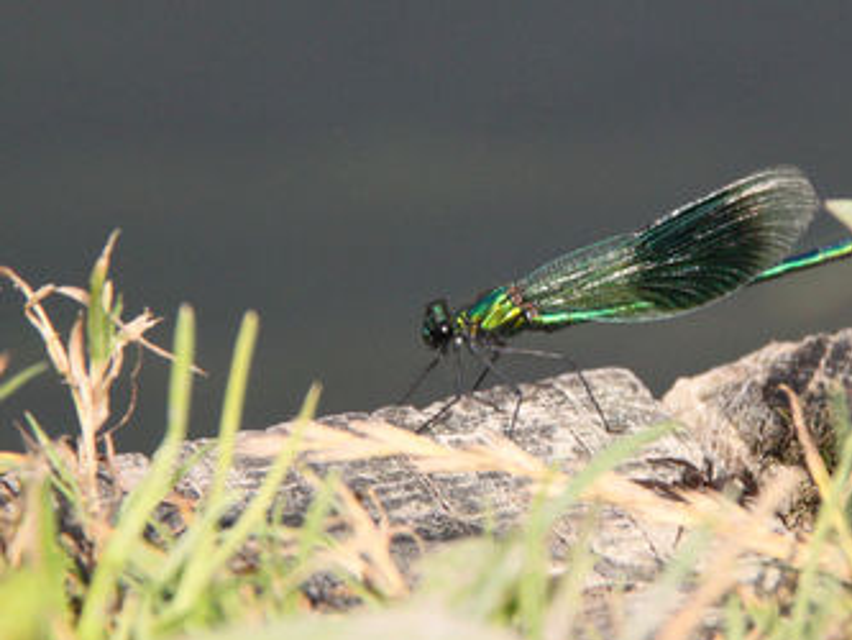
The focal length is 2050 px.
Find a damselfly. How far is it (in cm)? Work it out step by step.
Location: (640, 275)
Edge pixels: (410, 392), (814, 208)
Size in pixels = sqrt((814 - 410)**2 + (392 - 208)**2) = 444 px
True size ~ 4.9 cm
Depth = focal length * true size / size in pixels = 2050 * 4.9 / 444 = 22.6 cm
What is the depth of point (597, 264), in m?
0.221
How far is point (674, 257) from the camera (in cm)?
22.7
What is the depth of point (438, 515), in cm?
14.6
